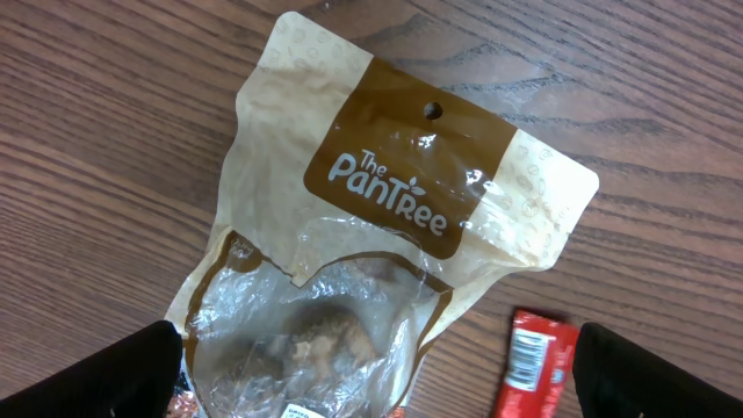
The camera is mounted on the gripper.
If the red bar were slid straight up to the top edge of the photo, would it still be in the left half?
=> no
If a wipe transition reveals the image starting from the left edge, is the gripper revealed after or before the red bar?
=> before
